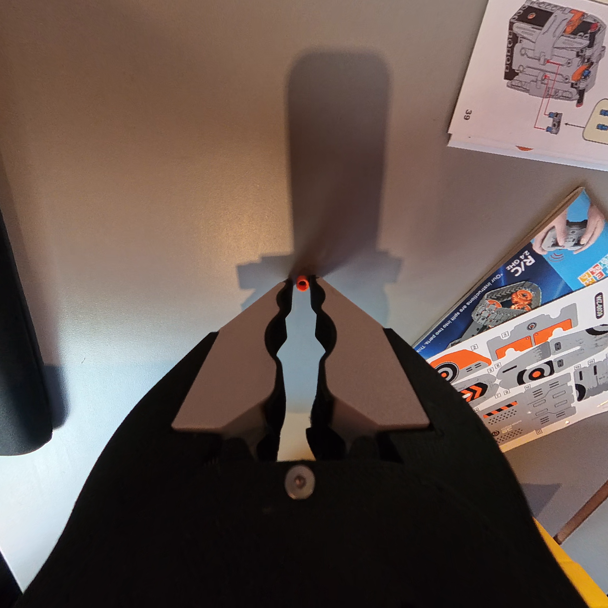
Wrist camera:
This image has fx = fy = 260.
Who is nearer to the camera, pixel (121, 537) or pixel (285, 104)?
Pixel (121, 537) is closer to the camera.
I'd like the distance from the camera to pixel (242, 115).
It's about 4.7 in away.
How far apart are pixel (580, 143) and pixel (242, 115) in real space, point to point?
About 6.8 in apart.
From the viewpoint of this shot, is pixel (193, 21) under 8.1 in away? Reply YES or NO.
YES.
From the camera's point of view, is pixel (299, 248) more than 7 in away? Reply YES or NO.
NO.
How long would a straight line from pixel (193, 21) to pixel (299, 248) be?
It's about 4.1 in.
